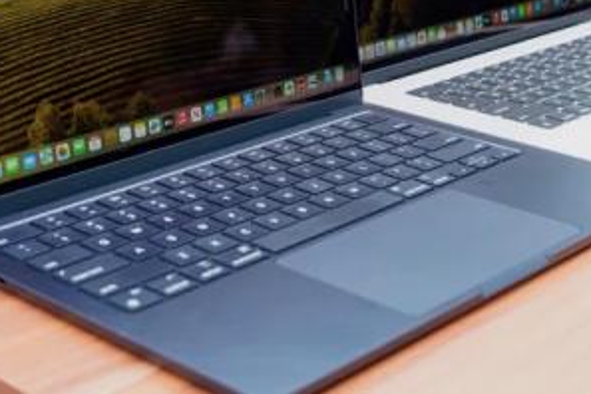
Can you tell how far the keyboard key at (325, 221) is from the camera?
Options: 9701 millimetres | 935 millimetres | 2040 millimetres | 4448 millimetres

935 millimetres

